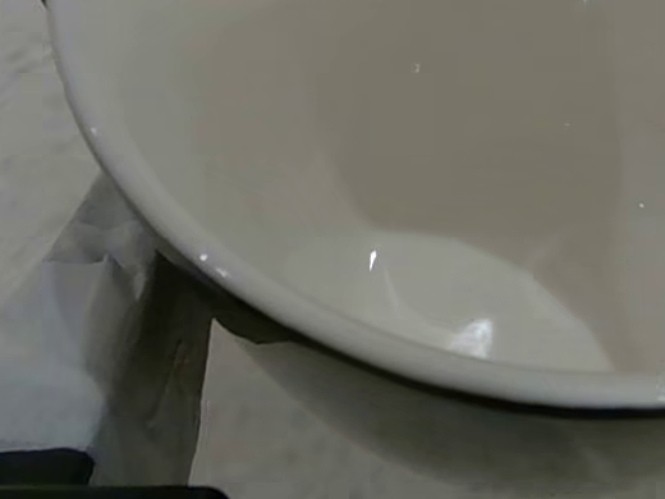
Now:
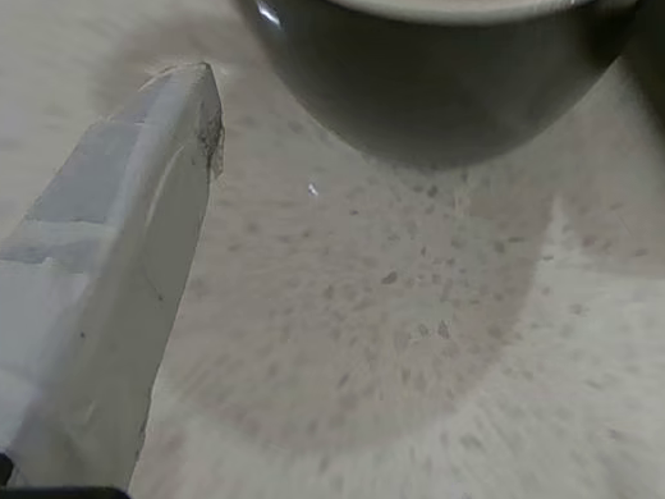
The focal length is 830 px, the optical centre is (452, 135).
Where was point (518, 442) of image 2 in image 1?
out of view
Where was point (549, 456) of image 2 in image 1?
out of view
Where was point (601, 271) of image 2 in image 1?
out of view
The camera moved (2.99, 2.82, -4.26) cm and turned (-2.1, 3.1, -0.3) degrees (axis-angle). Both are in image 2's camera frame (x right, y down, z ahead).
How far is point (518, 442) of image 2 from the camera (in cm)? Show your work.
In image 1: out of view, so can't triangulate
Depth by eye ≈ 19.3 cm
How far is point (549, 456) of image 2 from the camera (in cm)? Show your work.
In image 1: out of view, so can't triangulate
Depth by eye ≈ 19.2 cm
